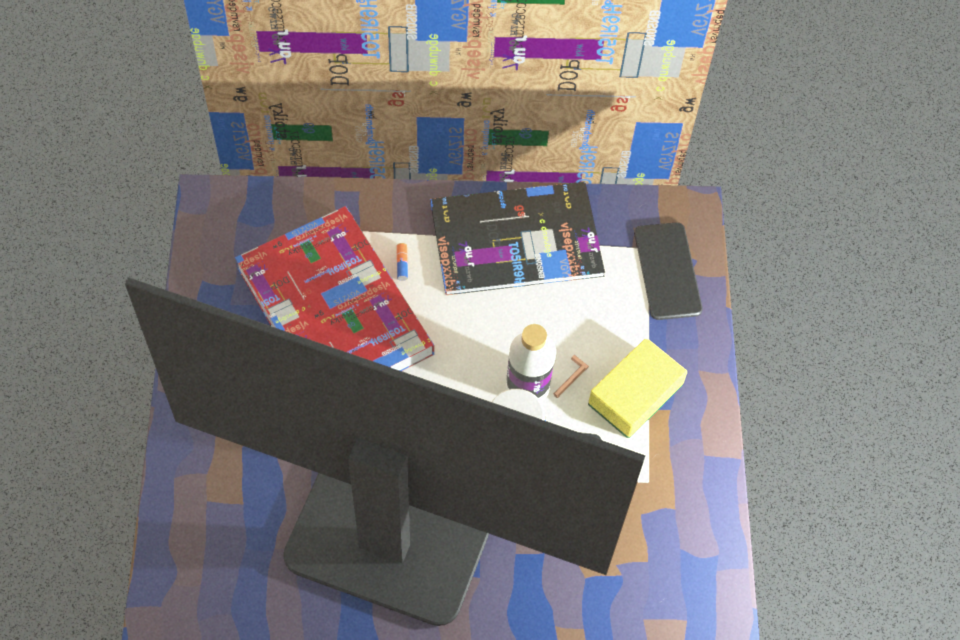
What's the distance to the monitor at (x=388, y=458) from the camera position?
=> It's roughly 1.5 m from the lens.
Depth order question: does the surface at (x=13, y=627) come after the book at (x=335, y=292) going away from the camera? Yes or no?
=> Yes
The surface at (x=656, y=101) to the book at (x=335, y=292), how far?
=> Just about 0.7 m.
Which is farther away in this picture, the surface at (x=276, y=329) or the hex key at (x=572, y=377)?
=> I think the hex key at (x=572, y=377).
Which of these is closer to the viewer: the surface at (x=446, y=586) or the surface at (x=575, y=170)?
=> The surface at (x=446, y=586) sits closer.
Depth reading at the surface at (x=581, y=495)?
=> It's roughly 1.4 m from the lens.
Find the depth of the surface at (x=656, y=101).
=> 2.3 m or so.
